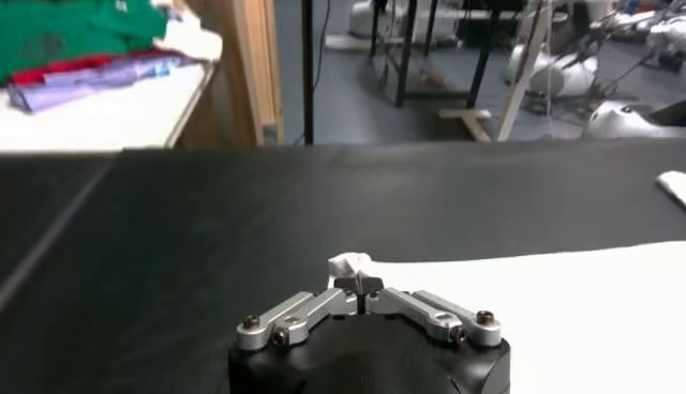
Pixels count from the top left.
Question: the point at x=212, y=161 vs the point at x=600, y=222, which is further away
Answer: the point at x=212, y=161

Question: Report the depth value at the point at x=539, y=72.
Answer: 2390mm

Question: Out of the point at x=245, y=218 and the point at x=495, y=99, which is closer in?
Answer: the point at x=245, y=218

